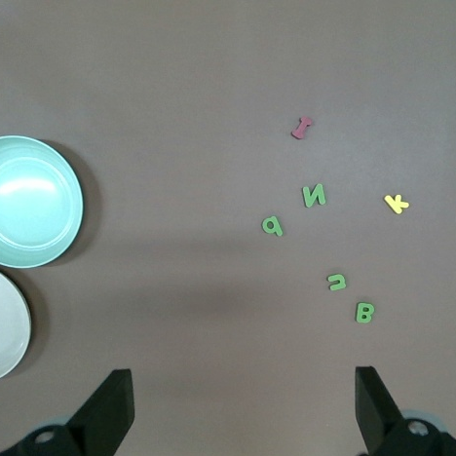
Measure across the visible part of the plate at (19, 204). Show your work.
True size ≈ 19.6 cm
Opposite edges: (19, 136), (19, 267)
Size in the image = 267 - 136 = 131 px
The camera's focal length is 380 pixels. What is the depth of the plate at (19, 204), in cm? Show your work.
Distance = focal length × true size / size in the image = 380 × 19.6 / 131 = 56.9 cm
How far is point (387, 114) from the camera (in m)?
0.555
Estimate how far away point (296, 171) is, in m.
0.569
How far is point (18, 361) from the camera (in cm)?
58.7
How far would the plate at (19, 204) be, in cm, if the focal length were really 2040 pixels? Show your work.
Distance = focal length × true size / size in the image = 2040 × 19.6 / 131 = 305.2 cm
